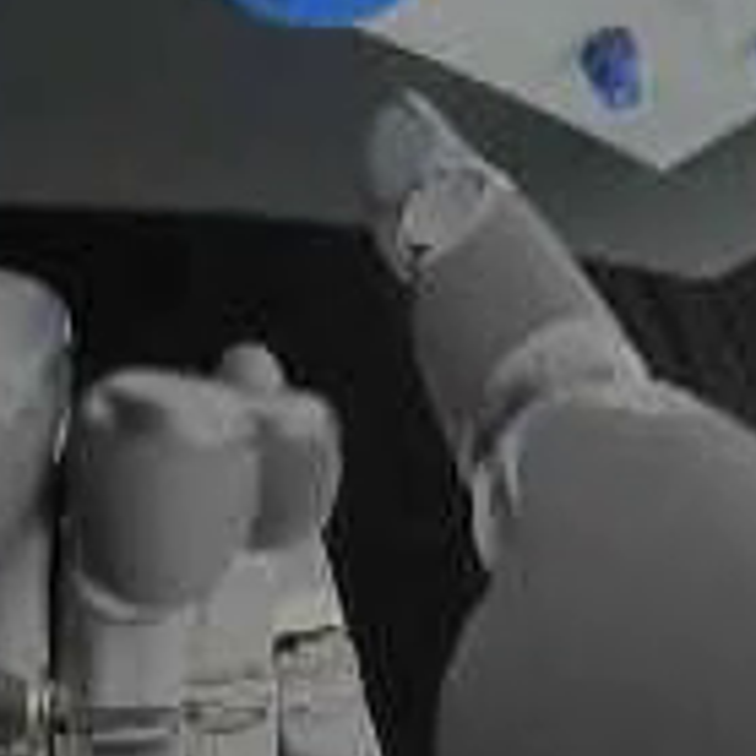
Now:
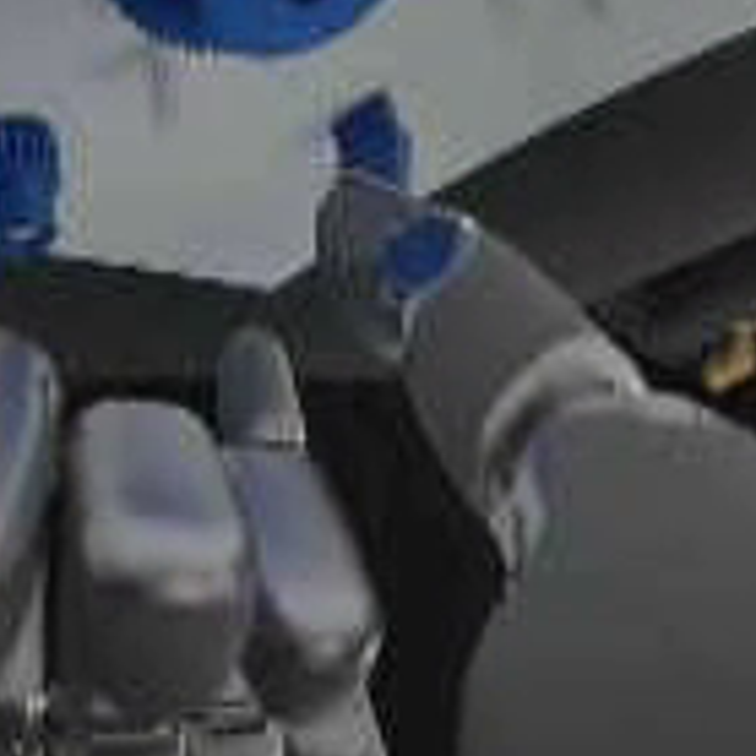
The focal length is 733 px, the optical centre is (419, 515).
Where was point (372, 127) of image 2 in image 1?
out of view
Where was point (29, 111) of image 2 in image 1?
[628, 21]
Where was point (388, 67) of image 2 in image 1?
out of view
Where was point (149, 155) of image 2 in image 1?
[664, 57]
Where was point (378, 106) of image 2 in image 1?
out of view
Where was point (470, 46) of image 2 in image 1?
out of view
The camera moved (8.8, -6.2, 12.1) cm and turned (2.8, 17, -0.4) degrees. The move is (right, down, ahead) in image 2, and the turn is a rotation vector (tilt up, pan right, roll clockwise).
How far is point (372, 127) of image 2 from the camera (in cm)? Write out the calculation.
Same point in image 1: out of view, so can't triangulate
Depth by eye ≈ 18.9 cm
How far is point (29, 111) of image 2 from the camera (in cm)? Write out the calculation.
Same point in image 1: (628, 21)
Lens distortion: too large to triangulate
Depth by eye ≈ 13.7 cm
